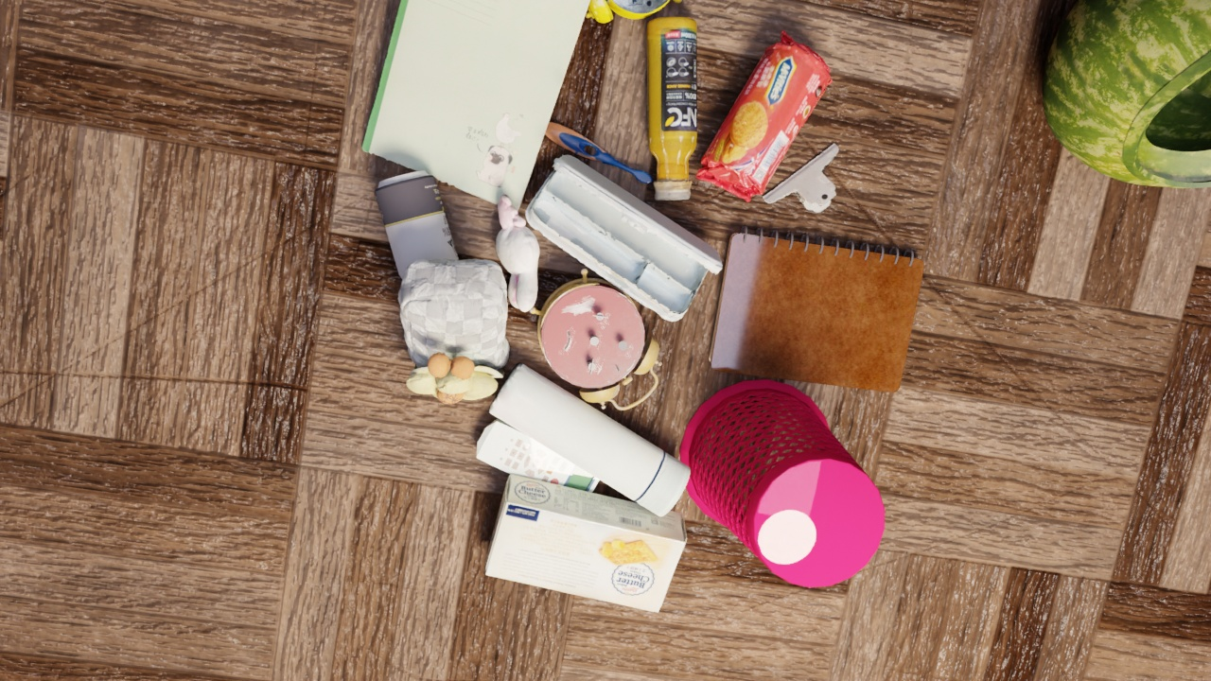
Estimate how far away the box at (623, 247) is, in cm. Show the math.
Endpoints: (540, 187), (698, 291)
Actual size ≈ 19.7 cm
Size in pixels = √((698 - 540)² + (291 - 187)²) = 189 px
Focal length ≈ 870 px
Depth = focal length × actual size / size in pixels = 870 × 19.7 / 189 = 90.7 cm
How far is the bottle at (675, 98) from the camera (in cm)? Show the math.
Endpoints: (671, 17), (671, 200)
Actual size ≈ 19.6 cm
Size in pixels = 200 - 17 = 183 px
Depth = focal length × actual size / size in pixels = 870 × 19.6 / 183 = 93.2 cm
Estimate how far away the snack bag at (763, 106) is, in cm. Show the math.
Endpoints: (810, 48), (724, 190)
Actual size ≈ 17.8 cm
Size in pixels = √((810 - 724)² + (190 - 48)²) = 166 px
Depth = focal length × actual size / size in pixels = 870 × 17.8 / 166 = 93.3 cm
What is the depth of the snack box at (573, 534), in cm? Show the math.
Endpoints: (496, 523), (677, 565)
Actual size ≈ 21.0 cm
Size in pixels = √((677 - 496)² + (565 - 523)²) = 186 px
Depth = focal length × actual size / size in pixels = 870 × 21.0 / 186 = 98.2 cm
